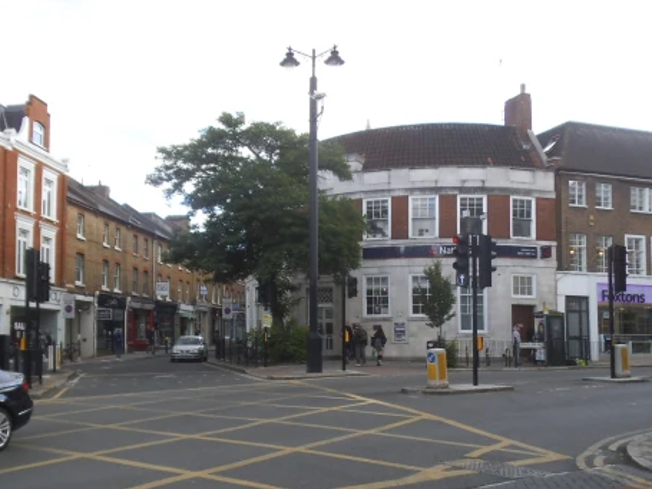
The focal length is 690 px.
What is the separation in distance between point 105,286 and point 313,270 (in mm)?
24904

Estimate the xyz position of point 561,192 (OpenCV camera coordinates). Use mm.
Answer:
(11780, -2516, 36370)

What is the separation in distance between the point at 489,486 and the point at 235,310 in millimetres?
30765

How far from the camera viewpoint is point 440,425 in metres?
11.5

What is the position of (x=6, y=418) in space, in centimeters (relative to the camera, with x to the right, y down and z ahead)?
(-434, 235, 890)

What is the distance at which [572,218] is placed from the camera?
1436 inches

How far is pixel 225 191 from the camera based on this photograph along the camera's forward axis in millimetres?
28575

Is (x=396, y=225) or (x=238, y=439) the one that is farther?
(x=396, y=225)

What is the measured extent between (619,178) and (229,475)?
116 feet

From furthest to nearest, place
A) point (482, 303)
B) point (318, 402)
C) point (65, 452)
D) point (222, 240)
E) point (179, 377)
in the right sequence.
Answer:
point (482, 303), point (222, 240), point (179, 377), point (318, 402), point (65, 452)

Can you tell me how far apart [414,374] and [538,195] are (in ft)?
51.7

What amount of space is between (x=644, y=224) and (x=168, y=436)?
34816 millimetres

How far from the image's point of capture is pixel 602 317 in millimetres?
37102

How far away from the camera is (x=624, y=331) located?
37.3 meters

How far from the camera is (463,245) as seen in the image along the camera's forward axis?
1848cm

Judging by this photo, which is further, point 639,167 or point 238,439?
point 639,167

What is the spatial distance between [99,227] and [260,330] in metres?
17.3

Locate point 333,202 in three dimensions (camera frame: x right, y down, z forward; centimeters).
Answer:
(27, -175, 3015)

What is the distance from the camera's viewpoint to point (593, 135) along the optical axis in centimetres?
4055

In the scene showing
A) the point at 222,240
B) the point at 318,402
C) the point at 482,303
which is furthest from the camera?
the point at 482,303

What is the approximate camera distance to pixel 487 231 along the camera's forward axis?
3431cm

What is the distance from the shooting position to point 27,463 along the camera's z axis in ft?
26.4
